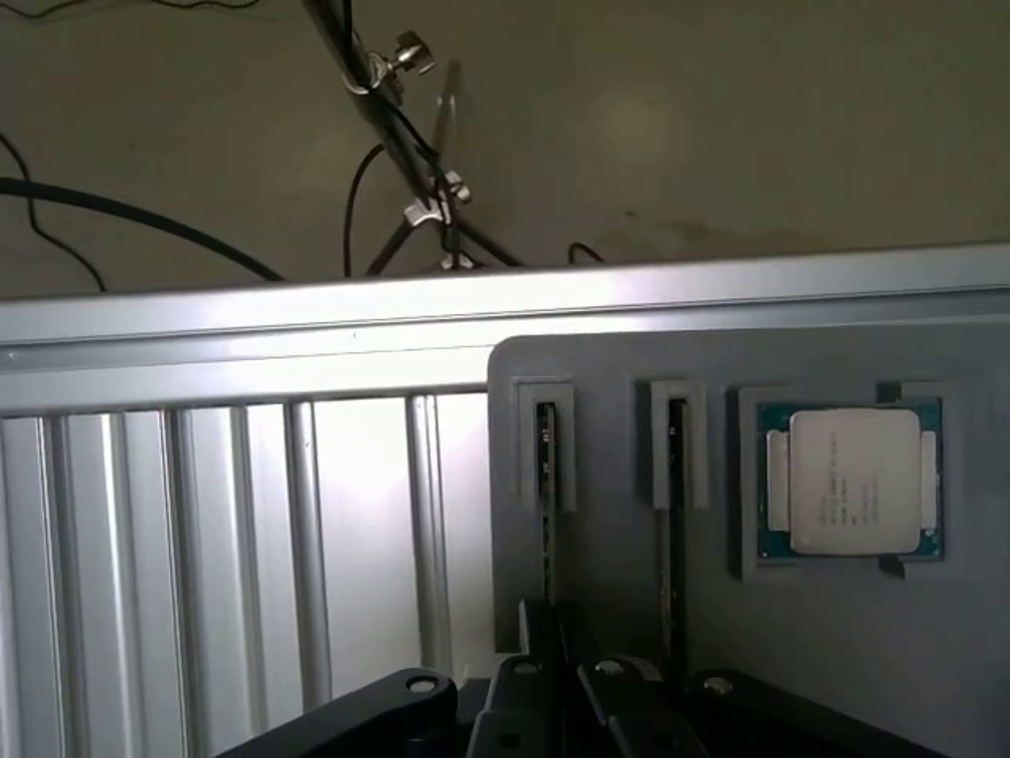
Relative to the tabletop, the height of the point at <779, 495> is 19 mm.
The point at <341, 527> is 0 mm above the tabletop.
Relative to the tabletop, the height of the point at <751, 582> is 15 mm.
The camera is 199 mm above the tabletop.
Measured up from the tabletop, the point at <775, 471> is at 19 mm.
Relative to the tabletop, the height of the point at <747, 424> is 18 mm.
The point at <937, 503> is 18 mm above the tabletop.
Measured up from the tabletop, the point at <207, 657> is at 0 mm.
